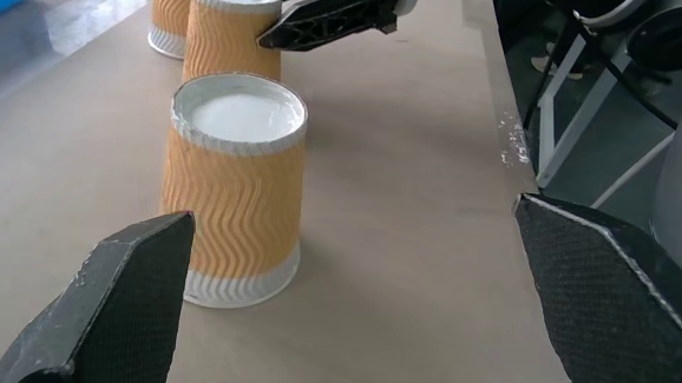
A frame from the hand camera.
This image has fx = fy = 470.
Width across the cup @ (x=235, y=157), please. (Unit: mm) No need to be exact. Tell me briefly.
The breadth of the cup @ (x=235, y=157) is about 60 millimeters.

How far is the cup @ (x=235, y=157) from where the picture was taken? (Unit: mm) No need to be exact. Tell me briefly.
The distance from the camera to the cup @ (x=235, y=157) is 175 millimeters.

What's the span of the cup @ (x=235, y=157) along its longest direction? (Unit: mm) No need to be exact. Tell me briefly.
At full length, the cup @ (x=235, y=157) measures close to 104 millimeters.

